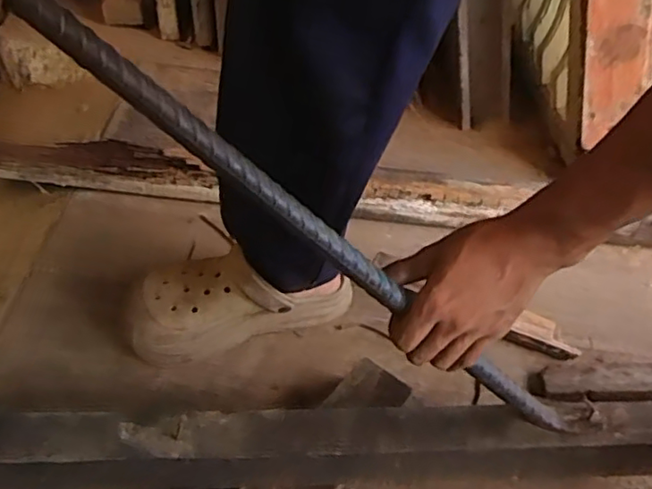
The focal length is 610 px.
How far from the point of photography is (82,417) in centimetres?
48.8

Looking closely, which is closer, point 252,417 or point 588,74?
point 252,417

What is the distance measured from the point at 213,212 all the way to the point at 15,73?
64.3 centimetres

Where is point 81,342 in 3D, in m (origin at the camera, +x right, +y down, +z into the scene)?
(-0.287, 0.115, 0.689)

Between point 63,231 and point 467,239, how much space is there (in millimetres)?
580

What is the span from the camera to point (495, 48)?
1.092 meters

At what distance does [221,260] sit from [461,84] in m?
0.615

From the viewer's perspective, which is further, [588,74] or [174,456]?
[588,74]

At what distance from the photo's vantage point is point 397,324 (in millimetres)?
462

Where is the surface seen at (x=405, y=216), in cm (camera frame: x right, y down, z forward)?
(11.1, -3.9, 91.0)

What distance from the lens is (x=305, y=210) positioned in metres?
0.401

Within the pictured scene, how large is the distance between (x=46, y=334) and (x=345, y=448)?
38.9 centimetres

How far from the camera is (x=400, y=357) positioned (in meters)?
0.741

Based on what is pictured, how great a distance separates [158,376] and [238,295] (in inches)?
5.25

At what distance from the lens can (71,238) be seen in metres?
0.800

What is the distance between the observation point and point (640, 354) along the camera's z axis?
812mm

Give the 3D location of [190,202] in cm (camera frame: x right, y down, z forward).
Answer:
(-20.1, -6.1, 88.5)

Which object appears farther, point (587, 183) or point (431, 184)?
point (431, 184)

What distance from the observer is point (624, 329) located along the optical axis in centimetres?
83.7

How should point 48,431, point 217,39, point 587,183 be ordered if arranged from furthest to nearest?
point 217,39, point 48,431, point 587,183

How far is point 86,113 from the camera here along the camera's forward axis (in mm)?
1038

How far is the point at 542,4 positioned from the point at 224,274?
85.8cm

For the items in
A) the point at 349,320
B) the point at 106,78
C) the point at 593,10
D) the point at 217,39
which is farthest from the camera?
the point at 217,39
